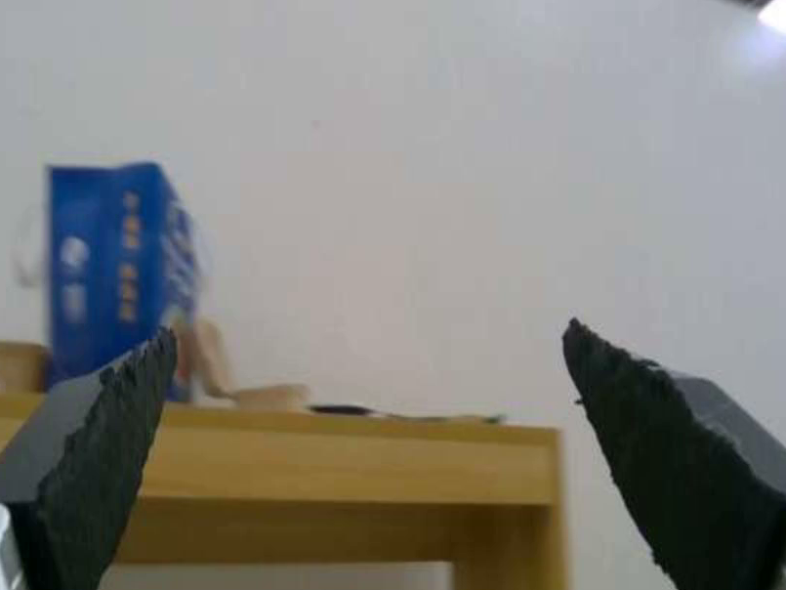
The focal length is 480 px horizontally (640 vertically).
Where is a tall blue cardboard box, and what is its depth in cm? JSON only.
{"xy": [117, 273], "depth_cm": 71.4}
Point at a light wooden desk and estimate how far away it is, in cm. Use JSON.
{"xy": [257, 464], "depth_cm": 61.6}
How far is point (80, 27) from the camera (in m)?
1.109
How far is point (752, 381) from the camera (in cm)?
137.5
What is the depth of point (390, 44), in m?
1.265
